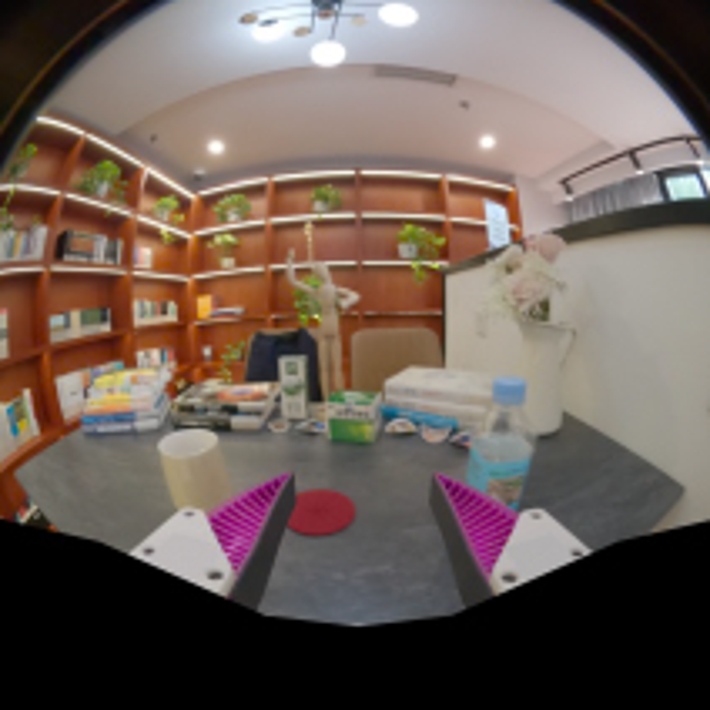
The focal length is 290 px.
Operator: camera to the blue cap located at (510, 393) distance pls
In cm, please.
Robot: Roughly 22.1 centimetres from the viewpoint.
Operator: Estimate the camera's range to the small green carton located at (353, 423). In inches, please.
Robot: Somewhere near 19.5 inches.
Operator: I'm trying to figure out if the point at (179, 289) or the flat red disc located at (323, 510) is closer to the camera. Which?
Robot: The flat red disc located at (323, 510) is in front.
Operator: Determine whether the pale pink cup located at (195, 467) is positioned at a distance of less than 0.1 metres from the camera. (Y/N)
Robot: N
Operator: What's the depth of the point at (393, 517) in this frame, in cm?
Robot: Estimated at 29.8 centimetres.
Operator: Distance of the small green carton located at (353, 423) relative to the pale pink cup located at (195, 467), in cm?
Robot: Best guess: 28.3 centimetres.
